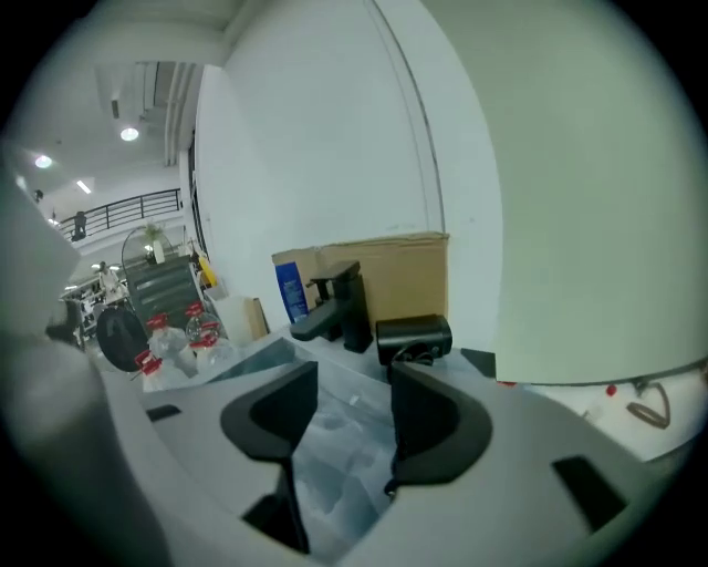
Prompt: Work out how far the black tap is from the camera's viewpoint.
Response: About 28.2 cm.

